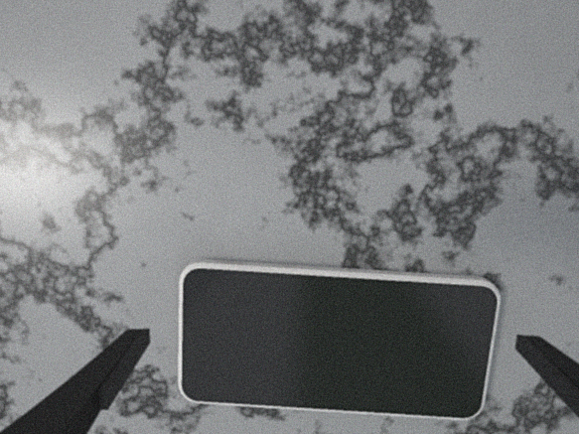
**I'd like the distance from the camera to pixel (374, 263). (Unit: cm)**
Roughly 20.5cm from the viewpoint.

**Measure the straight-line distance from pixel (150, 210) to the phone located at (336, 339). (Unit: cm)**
Roughly 10.3cm in a straight line.

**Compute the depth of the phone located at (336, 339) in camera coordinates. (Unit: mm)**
204mm, roughly.

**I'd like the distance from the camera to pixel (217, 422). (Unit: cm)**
Roughly 22.4cm.

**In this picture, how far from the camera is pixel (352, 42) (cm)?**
It's 18.5cm away.

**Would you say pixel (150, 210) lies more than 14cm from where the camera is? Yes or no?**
Yes

